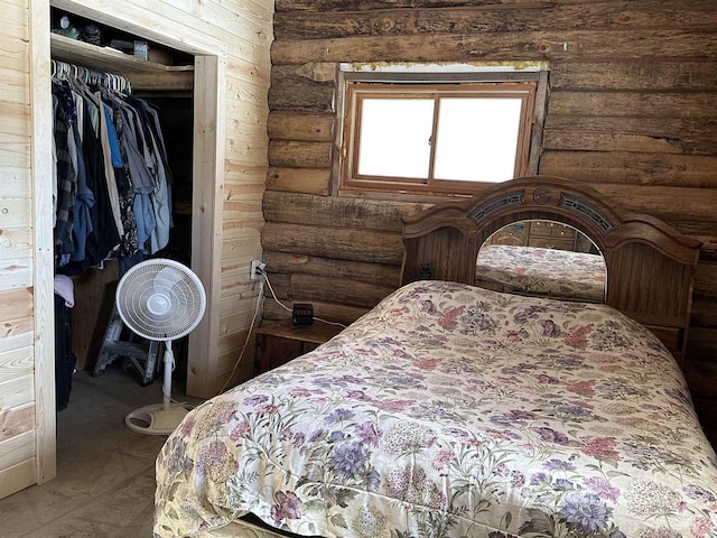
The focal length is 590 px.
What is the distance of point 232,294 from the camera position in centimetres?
364

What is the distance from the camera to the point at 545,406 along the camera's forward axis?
183 cm

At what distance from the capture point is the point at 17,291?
7.49ft

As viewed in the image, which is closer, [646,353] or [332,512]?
[332,512]

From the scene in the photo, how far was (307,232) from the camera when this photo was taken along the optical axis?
3.73m

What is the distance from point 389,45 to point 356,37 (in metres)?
0.21

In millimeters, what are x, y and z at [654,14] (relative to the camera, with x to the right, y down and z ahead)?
(1485, -1277, 2941)

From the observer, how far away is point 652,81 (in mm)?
2965

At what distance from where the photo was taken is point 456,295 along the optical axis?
2871mm

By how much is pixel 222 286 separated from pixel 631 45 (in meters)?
2.59

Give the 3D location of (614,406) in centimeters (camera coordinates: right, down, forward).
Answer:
(81, 43, 185)

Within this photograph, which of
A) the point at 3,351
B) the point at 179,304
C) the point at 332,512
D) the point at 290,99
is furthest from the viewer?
the point at 290,99

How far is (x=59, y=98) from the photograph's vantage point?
273 centimetres

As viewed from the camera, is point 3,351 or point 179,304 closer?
point 3,351

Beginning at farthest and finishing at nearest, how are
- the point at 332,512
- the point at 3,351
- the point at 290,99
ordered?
the point at 290,99 > the point at 3,351 > the point at 332,512

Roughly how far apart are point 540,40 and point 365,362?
2069 mm

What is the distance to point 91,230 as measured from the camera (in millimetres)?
2877

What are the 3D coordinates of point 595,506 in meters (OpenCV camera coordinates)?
(0.52, 0.52, 1.29)

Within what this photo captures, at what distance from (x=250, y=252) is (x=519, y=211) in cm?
170

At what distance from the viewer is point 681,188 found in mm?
2984

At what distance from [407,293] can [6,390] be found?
1779 mm

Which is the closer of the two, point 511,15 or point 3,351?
point 3,351

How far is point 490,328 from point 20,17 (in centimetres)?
227
